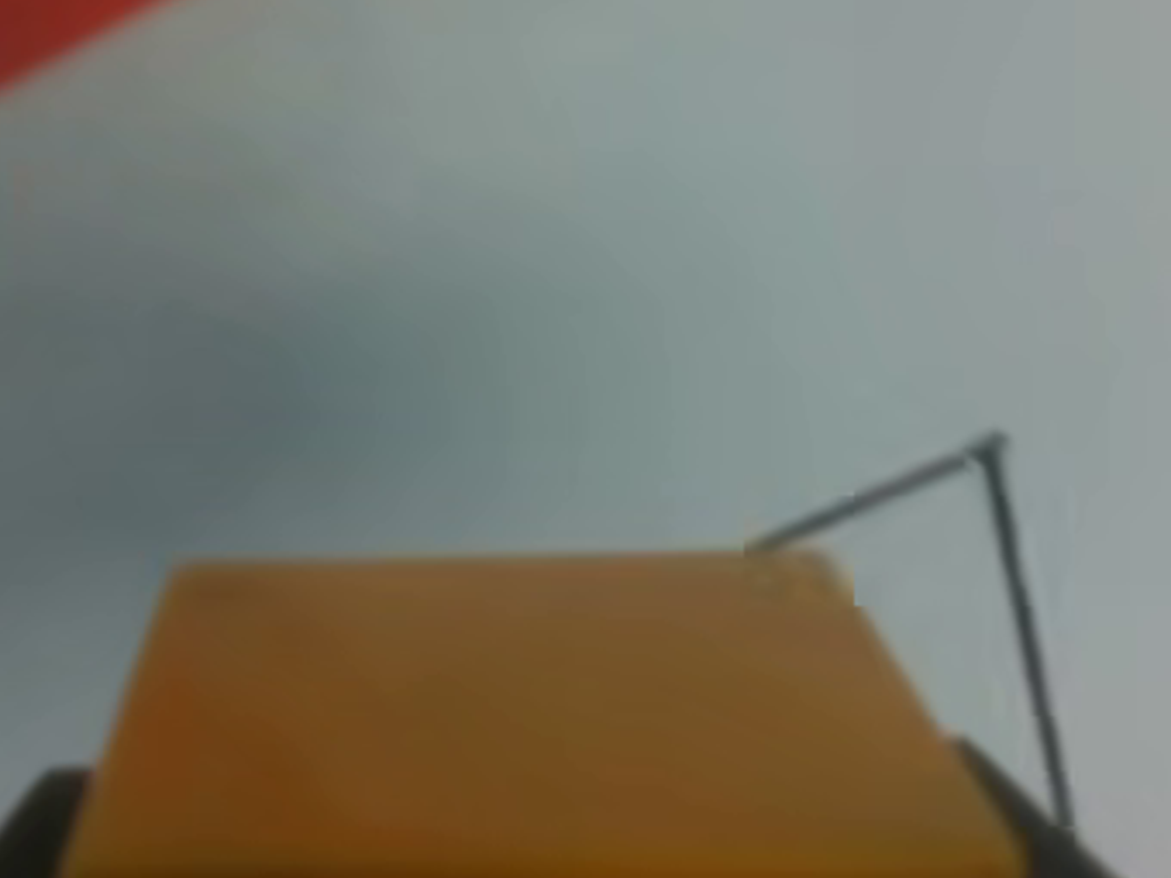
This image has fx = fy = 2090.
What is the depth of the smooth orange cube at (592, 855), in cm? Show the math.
Real span ≈ 4.2 cm
Endpoints: (70, 855), (1017, 855)
Span in the image = 1017 - 70 = 947 px
Depth = focal length × real span / span in the image = 2090 × 4.2 / 947 = 9.3 cm
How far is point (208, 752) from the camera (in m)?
0.101
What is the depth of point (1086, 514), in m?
0.265
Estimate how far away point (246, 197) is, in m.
0.213
